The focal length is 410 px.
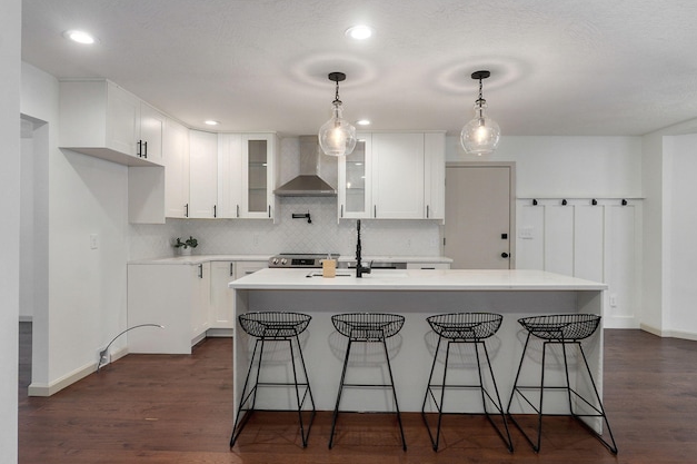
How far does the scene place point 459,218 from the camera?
5138 mm

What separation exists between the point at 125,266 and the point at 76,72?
71.8 inches

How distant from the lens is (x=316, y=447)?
234cm

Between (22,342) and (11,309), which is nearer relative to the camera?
(11,309)

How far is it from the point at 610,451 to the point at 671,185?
12.3 feet

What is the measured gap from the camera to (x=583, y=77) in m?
3.08

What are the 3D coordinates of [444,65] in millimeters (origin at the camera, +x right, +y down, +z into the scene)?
(675, -1177, 2869)

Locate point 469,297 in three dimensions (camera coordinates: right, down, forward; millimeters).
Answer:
(815, 441, 2741)

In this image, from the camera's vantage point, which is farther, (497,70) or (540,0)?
(497,70)

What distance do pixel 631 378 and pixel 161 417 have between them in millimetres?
3678

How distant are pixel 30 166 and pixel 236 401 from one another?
15.2 feet

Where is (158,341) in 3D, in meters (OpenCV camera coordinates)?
(-1.90, 1.09, 4.07)

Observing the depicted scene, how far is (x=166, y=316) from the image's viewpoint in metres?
4.06

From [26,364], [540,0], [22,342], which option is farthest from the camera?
[22,342]

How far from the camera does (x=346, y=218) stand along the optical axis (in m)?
4.94

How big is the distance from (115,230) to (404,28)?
126 inches

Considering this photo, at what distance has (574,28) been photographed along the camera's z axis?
2333 millimetres

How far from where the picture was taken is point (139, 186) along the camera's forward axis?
4.14m

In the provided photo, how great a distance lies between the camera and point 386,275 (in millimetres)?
2937

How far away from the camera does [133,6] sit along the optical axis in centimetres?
212

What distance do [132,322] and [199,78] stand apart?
8.16 feet

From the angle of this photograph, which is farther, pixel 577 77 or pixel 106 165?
pixel 106 165

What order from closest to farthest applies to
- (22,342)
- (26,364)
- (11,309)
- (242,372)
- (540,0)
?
(11,309) → (540,0) → (242,372) → (26,364) → (22,342)
